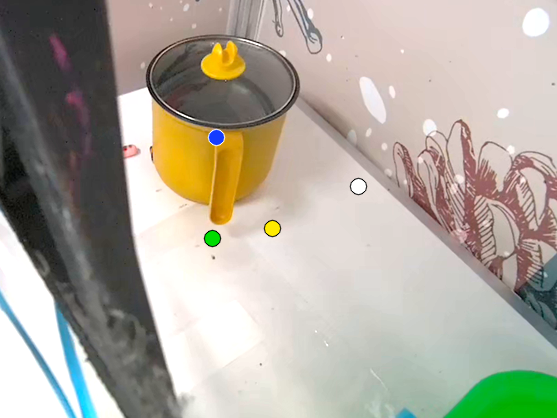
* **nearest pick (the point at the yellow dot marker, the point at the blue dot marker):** The point at the blue dot marker
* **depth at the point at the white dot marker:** 676 mm
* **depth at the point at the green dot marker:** 560 mm
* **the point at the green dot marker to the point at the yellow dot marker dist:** 77 mm
